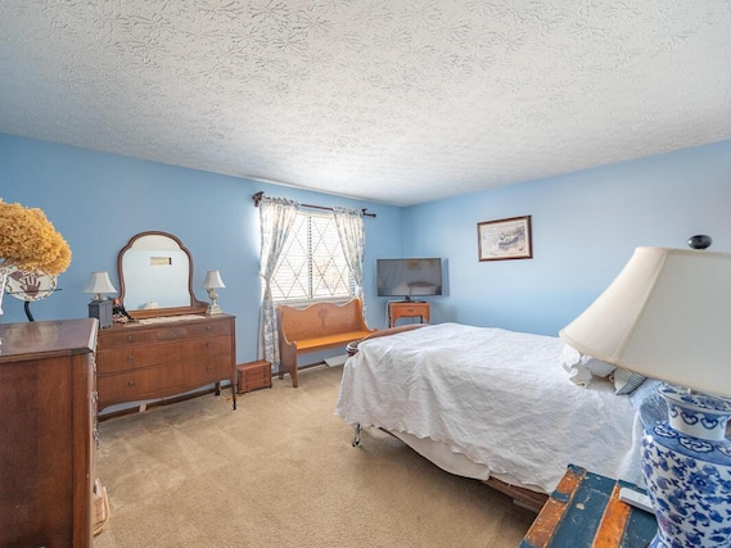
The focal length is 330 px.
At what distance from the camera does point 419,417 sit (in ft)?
6.85

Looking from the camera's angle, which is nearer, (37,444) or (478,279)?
(37,444)

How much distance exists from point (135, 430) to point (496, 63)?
12.3 feet

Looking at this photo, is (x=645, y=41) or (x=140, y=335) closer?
(x=645, y=41)

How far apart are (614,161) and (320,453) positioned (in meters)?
4.15

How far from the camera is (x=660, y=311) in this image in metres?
0.61

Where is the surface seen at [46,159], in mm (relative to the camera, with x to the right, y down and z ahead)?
(-2751, -983, 2685)

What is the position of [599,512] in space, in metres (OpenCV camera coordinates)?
(0.67, 0.69, 0.98)

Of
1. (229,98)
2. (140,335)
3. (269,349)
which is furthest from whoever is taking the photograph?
(269,349)

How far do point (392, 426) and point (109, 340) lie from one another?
233 centimetres

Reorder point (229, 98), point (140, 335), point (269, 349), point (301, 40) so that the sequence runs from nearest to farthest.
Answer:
point (301, 40) → point (229, 98) → point (140, 335) → point (269, 349)

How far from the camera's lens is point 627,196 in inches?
145

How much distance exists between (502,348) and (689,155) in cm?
289

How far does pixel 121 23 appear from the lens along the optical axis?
4.66 feet

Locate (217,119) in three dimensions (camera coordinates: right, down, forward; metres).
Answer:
(-1.10, -1.13, 2.36)

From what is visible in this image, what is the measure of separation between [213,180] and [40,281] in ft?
6.07

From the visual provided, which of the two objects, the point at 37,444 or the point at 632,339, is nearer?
the point at 632,339

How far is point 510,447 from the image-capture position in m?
1.75

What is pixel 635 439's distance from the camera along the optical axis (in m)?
1.43

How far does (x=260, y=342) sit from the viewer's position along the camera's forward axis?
13.0ft

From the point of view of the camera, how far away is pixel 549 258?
4.24m

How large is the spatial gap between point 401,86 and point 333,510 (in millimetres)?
2504

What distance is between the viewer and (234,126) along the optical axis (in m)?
2.47
